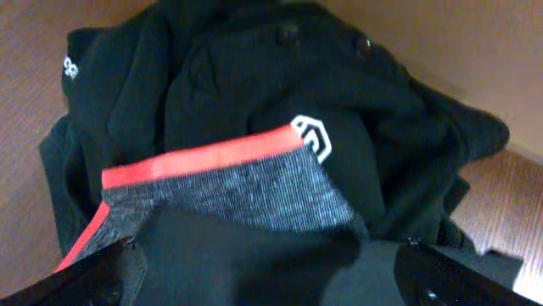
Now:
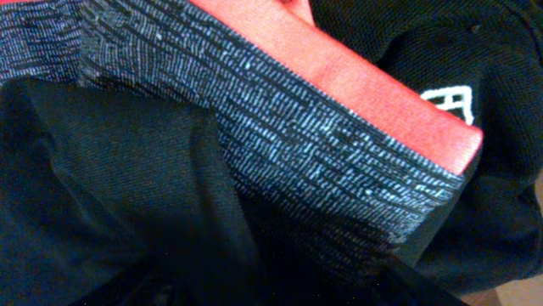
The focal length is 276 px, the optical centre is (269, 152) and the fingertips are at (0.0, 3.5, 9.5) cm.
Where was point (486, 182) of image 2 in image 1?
[384, 129]
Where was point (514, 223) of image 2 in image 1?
[430, 134]
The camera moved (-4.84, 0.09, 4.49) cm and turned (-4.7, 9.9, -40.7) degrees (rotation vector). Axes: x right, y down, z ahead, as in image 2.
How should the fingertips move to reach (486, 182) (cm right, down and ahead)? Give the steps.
Same point in image 1: (384, 129)
Lens distortion: small
With the camera's turn undone = (384, 129) rotated by (4.7, -9.9, 40.7) degrees = (330, 170)
Parallax in x = 330 - 486 = -156 px
Pixels from centre = 330 - 269 = 61 px
Depth = (focal length × move right - pixels from centre × move ahead) / parallax = (276 × (-4.84) - 61 × 4.49) / (-156) = (-1335.84 - 273.89) / (-156) = -1609.73 / (-156) = 10.3 cm
Right of the camera = (x - centre x) × depth / focal length = (486 - 269) × 10.3 / 276 = 8.1 cm
Down from the camera = (y - centre y) × depth / focal length = (182 - 152) × 10.3 / 276 = 1.1 cm
Offset = (right, down, depth) - fingertips = (8.1, 1.1, 10.3) - (0.0, 3.5, 9.5) = (8.1, -2.4, 0.8) cm
Between the fingers? no
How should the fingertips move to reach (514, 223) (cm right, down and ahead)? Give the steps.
Same point in image 1: (430, 134)
Lens distortion: small
With the camera's turn undone = (430, 134) rotated by (4.7, -9.9, 40.7) degrees = (357, 200)
Parallax in x = 357 - 514 = -157 px
Pixels from centre = 357 - 269 = 88 px
Depth = (focal length × move right - pixels from centre × move ahead) / parallax = (276 × (-4.84) - 88 × 4.49) / (-157) = (-1335.84 - 395.12) / (-157) = -1730.96 / (-157) = 11.0 cm
Right of the camera ≈ 9.9 cm
Down from the camera ≈ 2.9 cm
Offset = (right, down, depth) - fingertips = (9.9, 2.9, 11.0) - (0.0, 3.5, 9.5) = (9.9, -0.6, 1.5) cm
Between the fingers? no
